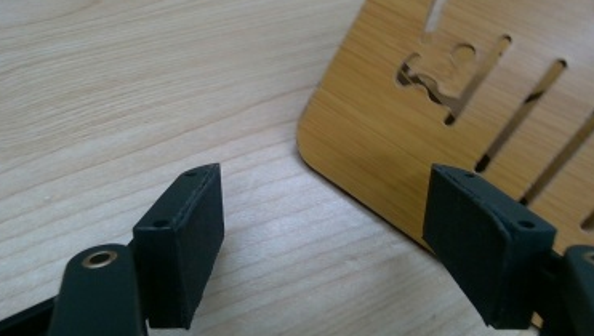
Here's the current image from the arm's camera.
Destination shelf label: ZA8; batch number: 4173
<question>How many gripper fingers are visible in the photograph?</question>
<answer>Two gripper fingers</answer>
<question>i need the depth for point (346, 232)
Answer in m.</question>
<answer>0.115</answer>
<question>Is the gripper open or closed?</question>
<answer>The gripper is open.</answer>
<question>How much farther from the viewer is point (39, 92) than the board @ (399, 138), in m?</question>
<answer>0.021</answer>
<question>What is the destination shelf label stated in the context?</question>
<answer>ZA8</answer>
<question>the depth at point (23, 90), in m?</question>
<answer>0.135</answer>
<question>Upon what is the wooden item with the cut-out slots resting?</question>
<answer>On the light wooden tabletop</answer>
